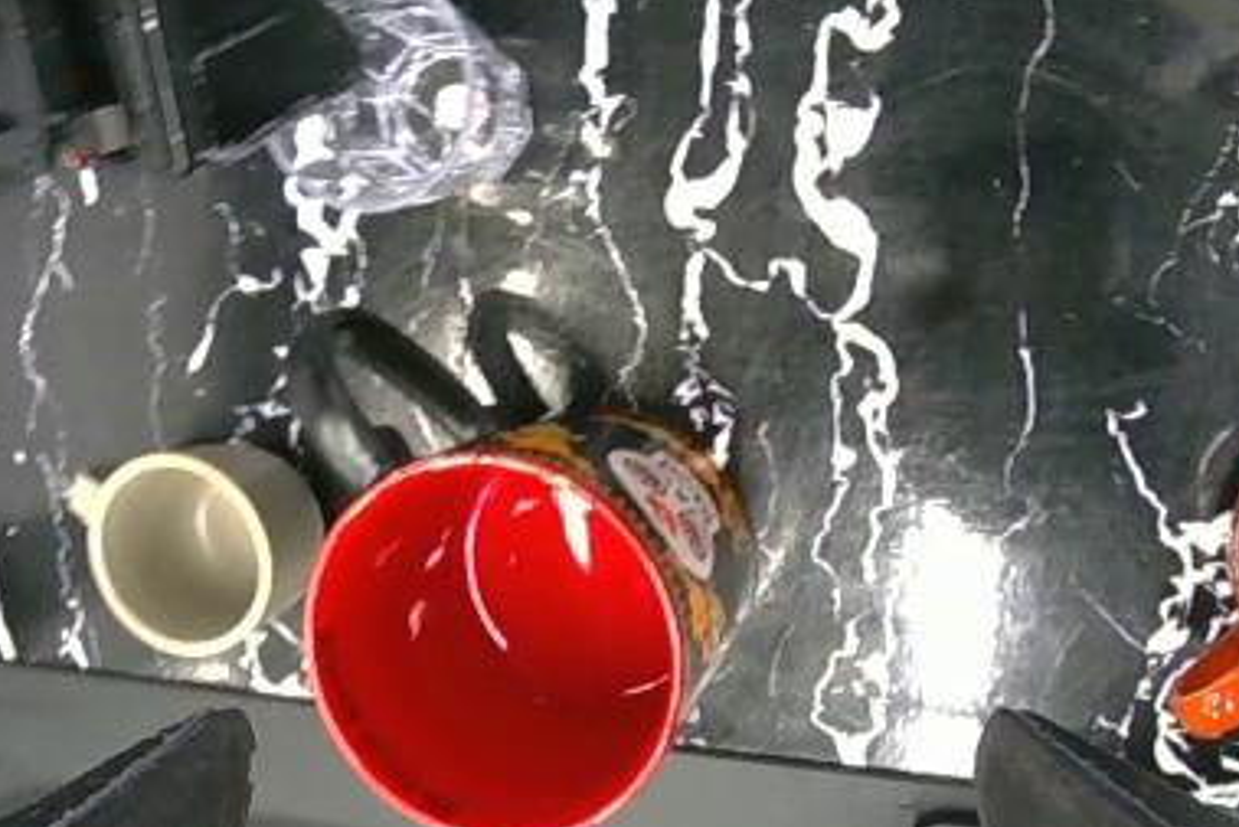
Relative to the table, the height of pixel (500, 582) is 35mm.
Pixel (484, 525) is 37mm above the table.
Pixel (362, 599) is 95mm above the table.
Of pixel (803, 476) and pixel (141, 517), pixel (803, 476) is lower.
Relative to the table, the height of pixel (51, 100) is 163mm.
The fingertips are 268mm off the table.
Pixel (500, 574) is 35mm above the table.
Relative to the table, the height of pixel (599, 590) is 27mm.
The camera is 403mm above the table.
